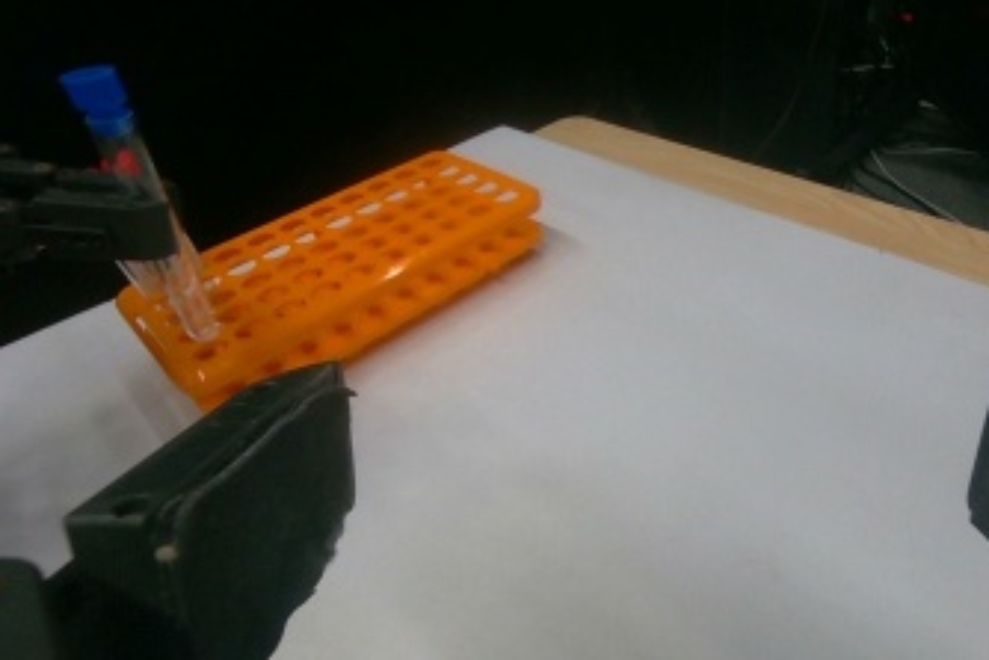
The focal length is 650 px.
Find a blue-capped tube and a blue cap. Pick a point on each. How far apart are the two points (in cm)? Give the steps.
Blue-capped tube: pixel (122, 164), depth: about 24.6 cm
Blue cap: pixel (90, 84), depth: about 23.3 cm
Difference in the image plane: about 2.5 cm
Depth difference = 24.6 - 23.3 = 1.3 cm
Straight-line distance = sqrt(difference in the image plane^2 + depth difference^2) = sqrt(2.5^2 + 1.3^2) = 2.8 cm
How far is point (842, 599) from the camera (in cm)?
24.9
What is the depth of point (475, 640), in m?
0.250
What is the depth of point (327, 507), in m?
0.081
